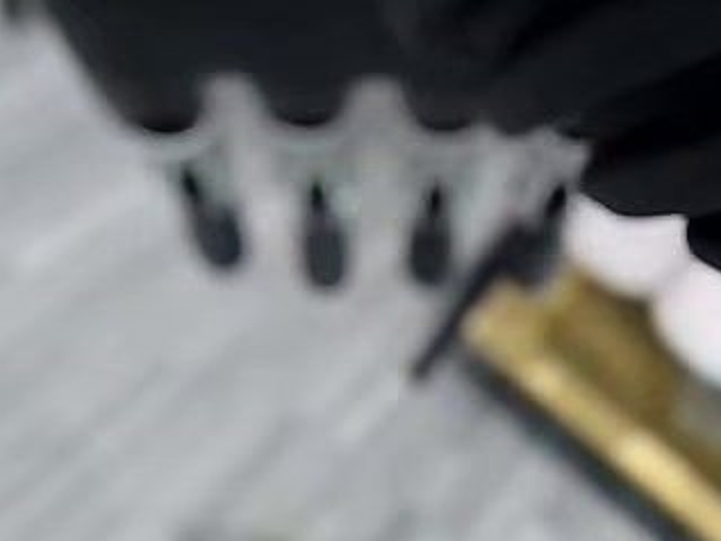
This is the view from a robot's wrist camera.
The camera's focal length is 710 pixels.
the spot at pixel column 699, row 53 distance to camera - 65 millimetres
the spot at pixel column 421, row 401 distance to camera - 710 millimetres
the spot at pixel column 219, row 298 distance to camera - 715 millimetres
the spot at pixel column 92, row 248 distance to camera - 705 millimetres
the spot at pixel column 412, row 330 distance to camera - 758 millimetres
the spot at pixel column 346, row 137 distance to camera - 123 millimetres
